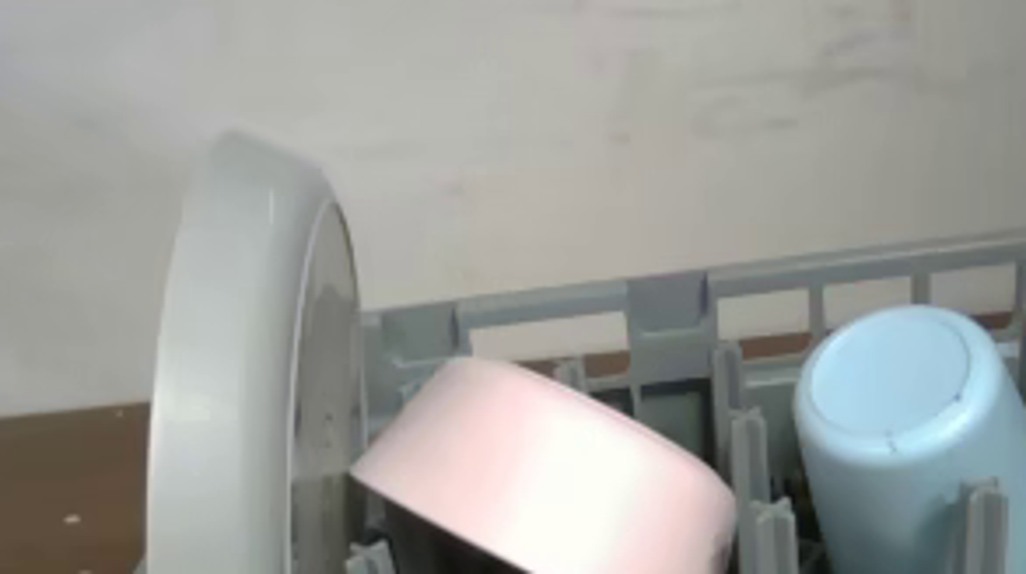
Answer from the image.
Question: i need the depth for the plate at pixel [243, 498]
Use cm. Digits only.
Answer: 23.4

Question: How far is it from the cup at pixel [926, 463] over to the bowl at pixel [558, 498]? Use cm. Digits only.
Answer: 9.7

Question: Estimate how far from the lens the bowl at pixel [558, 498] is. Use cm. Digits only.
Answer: 29.1

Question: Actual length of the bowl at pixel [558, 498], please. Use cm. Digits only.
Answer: 9.9

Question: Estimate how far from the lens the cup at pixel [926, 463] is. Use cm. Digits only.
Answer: 29.9

